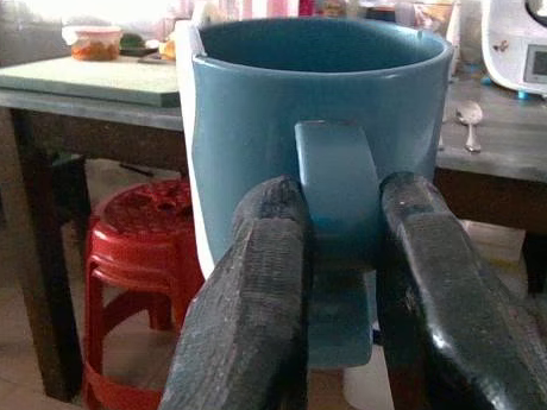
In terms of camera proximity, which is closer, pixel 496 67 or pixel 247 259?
pixel 247 259

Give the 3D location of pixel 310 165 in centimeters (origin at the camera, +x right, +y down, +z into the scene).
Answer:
(0.7, -0.8, 9.2)

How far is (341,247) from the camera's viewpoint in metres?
0.085

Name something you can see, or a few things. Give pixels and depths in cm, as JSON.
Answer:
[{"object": "blue mug", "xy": [316, 145], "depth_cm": 9.6}]

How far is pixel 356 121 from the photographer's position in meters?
0.104

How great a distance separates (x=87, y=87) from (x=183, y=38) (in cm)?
66.5

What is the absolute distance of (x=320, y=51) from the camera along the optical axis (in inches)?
6.69

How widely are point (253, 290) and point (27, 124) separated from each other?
829mm

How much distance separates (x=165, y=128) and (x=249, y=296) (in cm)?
60.9

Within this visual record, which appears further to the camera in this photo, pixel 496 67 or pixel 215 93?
pixel 496 67

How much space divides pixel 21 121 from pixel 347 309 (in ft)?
2.692

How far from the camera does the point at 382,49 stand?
164mm

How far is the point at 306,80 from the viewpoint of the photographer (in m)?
0.098

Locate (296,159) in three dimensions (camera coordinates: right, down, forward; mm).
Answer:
(5, -10, 107)

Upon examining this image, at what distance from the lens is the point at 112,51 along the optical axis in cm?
91.8

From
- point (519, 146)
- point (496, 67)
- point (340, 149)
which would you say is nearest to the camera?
point (340, 149)

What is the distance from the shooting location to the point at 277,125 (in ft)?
0.341

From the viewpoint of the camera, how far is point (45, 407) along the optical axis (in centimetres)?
106.9
